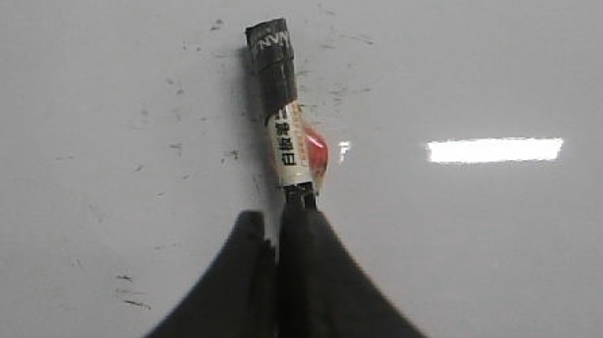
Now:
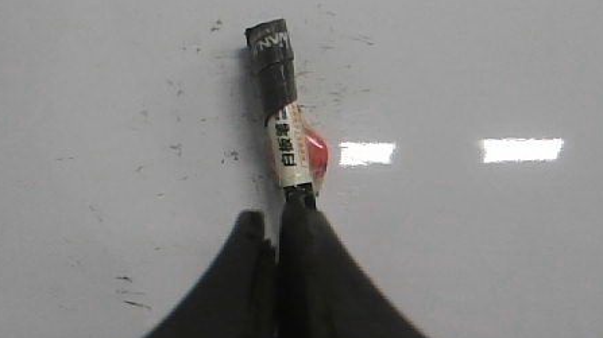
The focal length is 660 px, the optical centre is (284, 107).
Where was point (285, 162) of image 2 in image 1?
[285, 161]
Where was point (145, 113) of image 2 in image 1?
[145, 113]
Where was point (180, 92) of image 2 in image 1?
[180, 91]
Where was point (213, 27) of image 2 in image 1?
[213, 27]
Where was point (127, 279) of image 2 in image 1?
[127, 278]
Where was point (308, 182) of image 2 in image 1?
[308, 181]
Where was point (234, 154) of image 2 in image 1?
[233, 153]
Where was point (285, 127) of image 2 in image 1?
[285, 126]
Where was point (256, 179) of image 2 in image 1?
[257, 179]
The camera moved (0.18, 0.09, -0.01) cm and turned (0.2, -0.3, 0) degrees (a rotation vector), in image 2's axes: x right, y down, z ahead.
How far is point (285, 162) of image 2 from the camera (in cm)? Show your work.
In image 1: (285, 161)
Lens distortion: small
With the camera's turn undone = (285, 161) rotated by (-0.2, 0.3, 0) degrees = (288, 163)
Shift in x = 288 - 285 = 3 px, too small to triangulate
Estimated depth: about 30.7 cm
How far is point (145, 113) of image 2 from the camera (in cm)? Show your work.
In image 1: (145, 113)
Lens distortion: small
With the camera's turn undone = (145, 113) rotated by (-0.2, 0.3, 0) degrees = (149, 115)
Shift in x = 149 - 145 = 4 px, too small to triangulate
Estimated depth: about 33.9 cm
